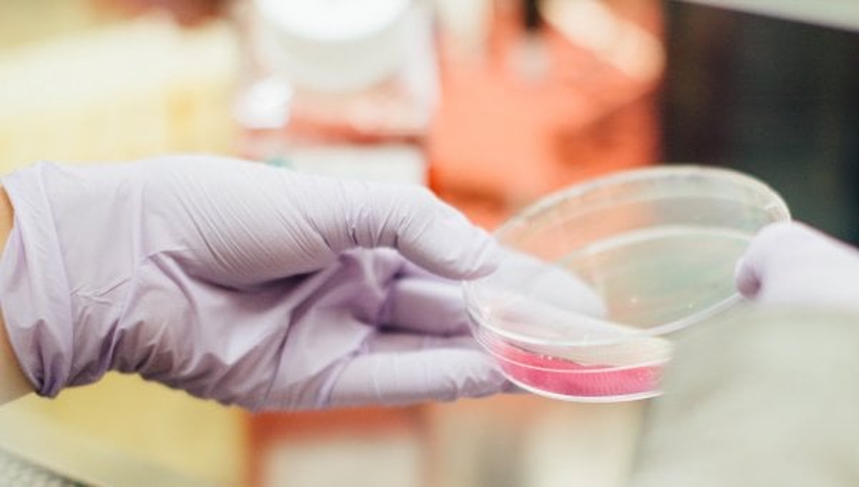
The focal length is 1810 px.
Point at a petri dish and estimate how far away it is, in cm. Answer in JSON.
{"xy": [616, 277], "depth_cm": 57.4}
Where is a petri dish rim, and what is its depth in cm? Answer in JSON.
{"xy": [620, 179], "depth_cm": 57.0}
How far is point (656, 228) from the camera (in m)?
0.58
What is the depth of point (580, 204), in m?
0.57
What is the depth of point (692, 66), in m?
0.70
